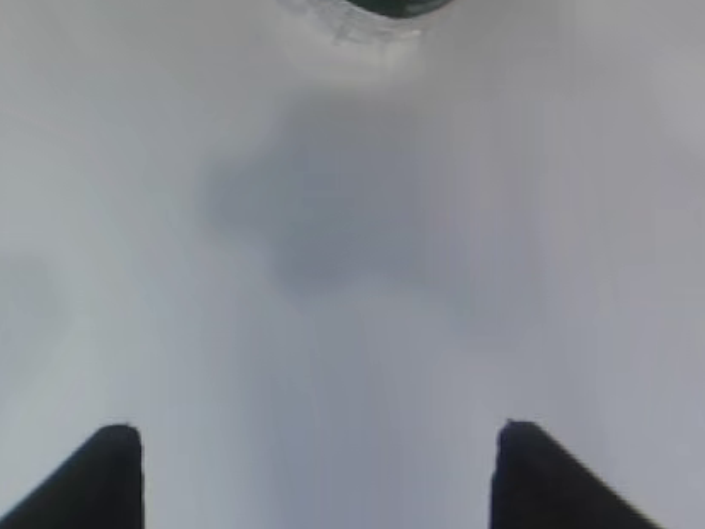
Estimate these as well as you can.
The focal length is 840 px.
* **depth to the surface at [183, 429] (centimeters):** 24
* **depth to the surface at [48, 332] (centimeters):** 23
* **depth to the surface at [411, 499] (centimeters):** 25
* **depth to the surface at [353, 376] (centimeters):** 25
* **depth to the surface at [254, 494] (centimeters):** 24
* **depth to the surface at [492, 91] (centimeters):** 27
